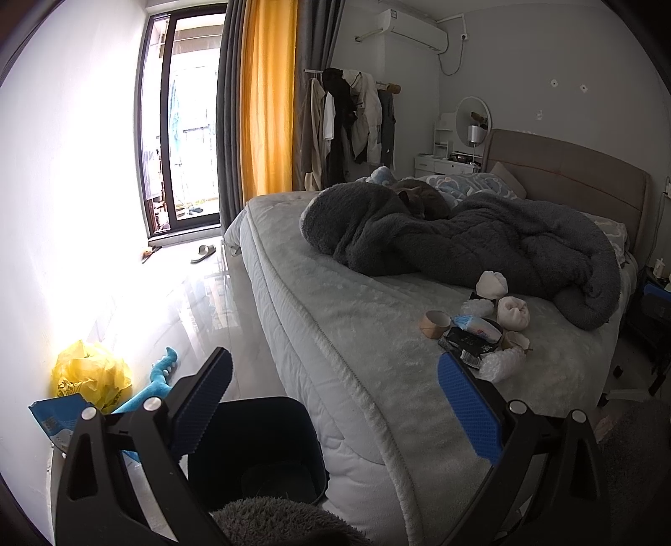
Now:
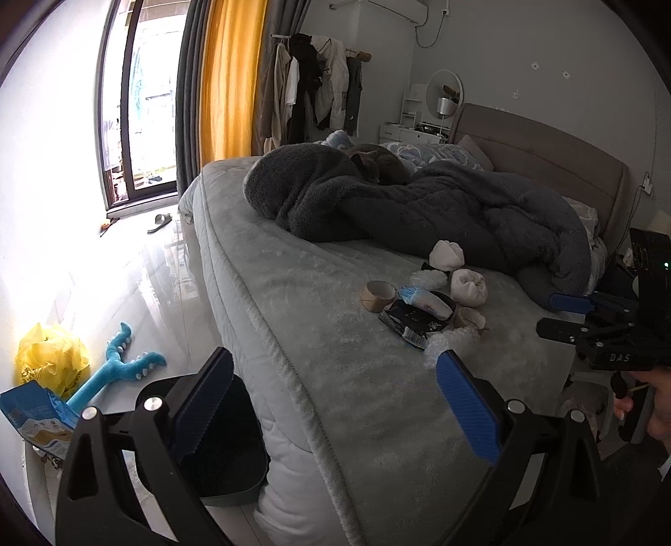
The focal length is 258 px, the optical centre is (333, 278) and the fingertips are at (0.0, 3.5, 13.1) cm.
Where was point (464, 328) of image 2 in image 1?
[512, 349]
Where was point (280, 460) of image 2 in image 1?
[346, 475]
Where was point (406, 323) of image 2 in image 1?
[462, 346]
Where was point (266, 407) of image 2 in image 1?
[334, 427]
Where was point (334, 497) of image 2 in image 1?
[403, 502]
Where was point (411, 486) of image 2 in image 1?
[470, 488]
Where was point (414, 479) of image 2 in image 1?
[473, 482]
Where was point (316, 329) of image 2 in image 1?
[382, 355]
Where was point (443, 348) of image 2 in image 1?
[495, 366]
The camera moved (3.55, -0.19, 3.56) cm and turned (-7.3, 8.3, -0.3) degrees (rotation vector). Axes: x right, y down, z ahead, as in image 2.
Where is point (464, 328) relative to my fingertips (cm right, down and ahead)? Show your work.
Match in image 1: (512, 349)
Lens distortion: too large to triangulate
Estimated depth ≈ 25.4 cm
Right of the camera ≈ 14.4 cm
Down from the camera ≈ 5.5 cm
From the fingertips = (right, down, depth) - fingertips = (14.4, 5.5, 25.4) - (0.0, 3.5, 13.1) = (14.4, 2.0, 12.3) cm
Between the fingers? no
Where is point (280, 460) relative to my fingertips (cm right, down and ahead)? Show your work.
Match in image 1: (346, 475)
Lens distortion: too large to triangulate
Estimated depth ≈ 22.1 cm
Right of the camera ≈ -5.7 cm
Down from the camera ≈ 19.5 cm
From the fingertips = (right, down, depth) - fingertips = (-5.7, 19.5, 22.1) - (0.0, 3.5, 13.1) = (-5.7, 16.0, 9.0) cm
Between the fingers? no
